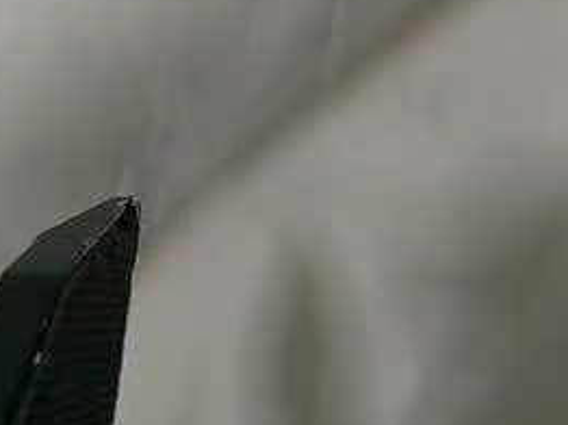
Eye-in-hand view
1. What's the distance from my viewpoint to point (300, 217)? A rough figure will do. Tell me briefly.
Seen from the camera, point (300, 217) lies at a depth of 0.18 meters.
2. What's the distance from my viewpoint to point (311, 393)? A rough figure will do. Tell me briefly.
Seen from the camera, point (311, 393) lies at a depth of 0.18 meters.
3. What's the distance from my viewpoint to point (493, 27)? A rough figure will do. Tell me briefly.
Seen from the camera, point (493, 27) lies at a depth of 0.19 meters.
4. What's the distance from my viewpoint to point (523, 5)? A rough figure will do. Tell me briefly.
Seen from the camera, point (523, 5) lies at a depth of 0.19 meters.
